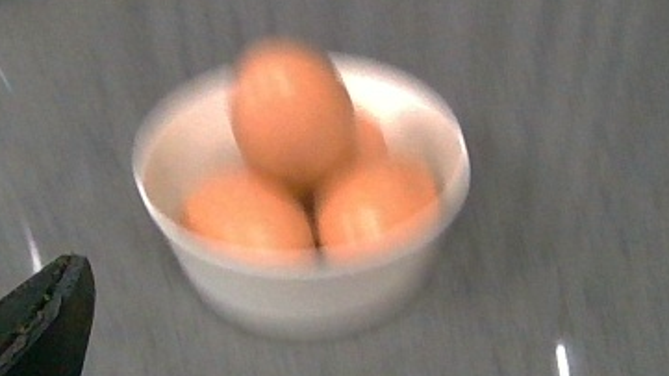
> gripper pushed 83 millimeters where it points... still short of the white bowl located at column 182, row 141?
yes
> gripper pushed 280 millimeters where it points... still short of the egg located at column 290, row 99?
no
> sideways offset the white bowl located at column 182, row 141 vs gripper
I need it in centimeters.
left: 6.3 centimeters
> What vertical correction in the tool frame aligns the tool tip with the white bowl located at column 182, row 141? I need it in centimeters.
down: 8.3 centimeters
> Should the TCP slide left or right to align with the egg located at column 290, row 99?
left
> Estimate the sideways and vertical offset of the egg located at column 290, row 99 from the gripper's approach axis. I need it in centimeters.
left: 1.9 centimeters / down: 4.9 centimeters
